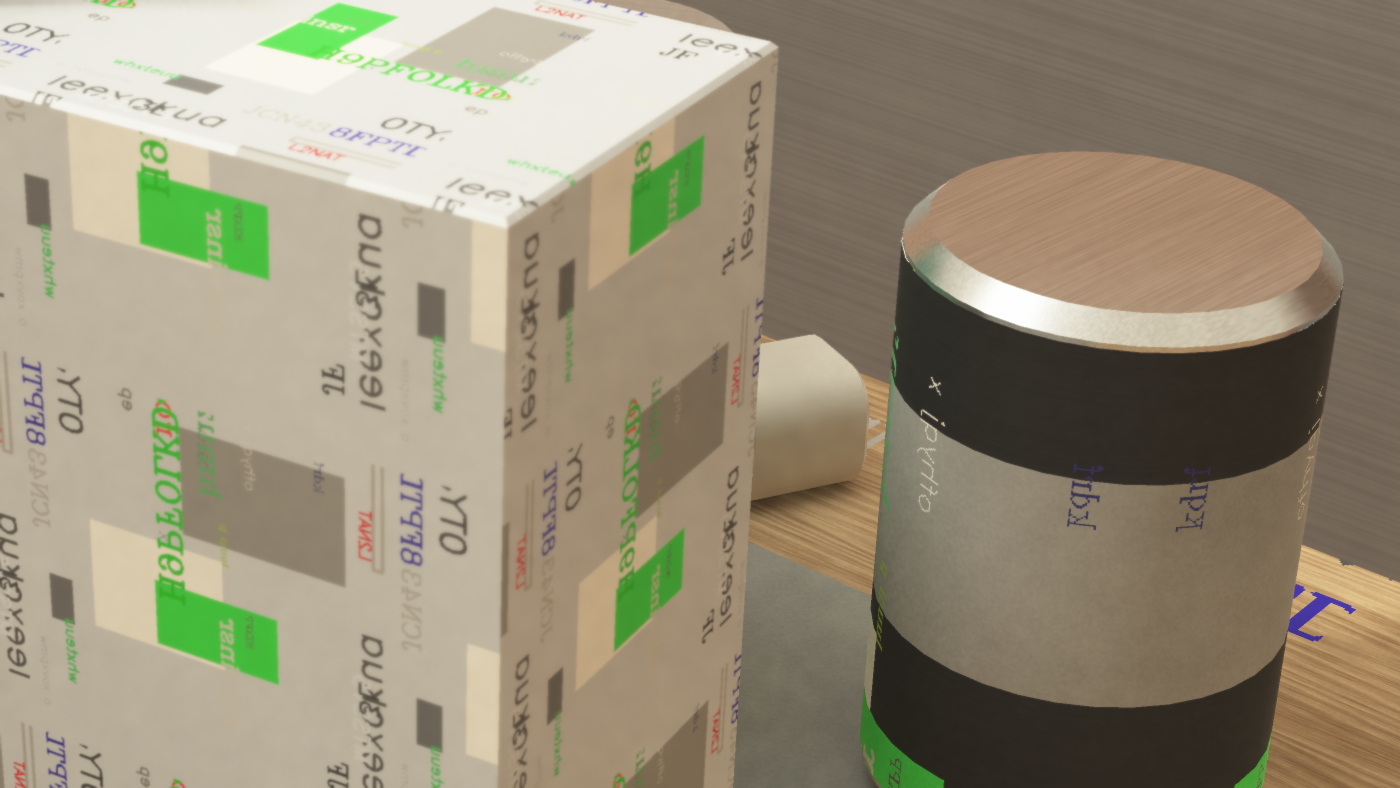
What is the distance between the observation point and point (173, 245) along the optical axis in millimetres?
354

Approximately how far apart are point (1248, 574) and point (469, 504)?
19.1cm

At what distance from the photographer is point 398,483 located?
0.352m

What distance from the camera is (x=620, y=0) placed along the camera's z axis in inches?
20.39

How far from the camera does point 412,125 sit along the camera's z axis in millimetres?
353

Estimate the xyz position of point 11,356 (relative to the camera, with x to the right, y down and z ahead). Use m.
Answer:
(-0.087, -0.005, 0.375)

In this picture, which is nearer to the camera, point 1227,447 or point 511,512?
point 511,512

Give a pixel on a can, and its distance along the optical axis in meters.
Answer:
(1094,476), 0.481 meters

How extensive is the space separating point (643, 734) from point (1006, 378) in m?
0.108

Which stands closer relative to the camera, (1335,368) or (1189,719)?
(1189,719)

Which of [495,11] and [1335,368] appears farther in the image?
[1335,368]

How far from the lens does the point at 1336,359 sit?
84.5 cm

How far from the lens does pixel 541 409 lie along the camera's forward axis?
34.9 cm

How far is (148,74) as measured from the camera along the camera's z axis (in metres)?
0.363

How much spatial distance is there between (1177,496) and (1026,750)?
55 millimetres

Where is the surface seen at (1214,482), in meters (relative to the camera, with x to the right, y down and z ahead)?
(0.084, 0.014, 0.484)

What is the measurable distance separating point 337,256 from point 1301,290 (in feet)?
0.647

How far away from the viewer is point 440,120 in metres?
0.355
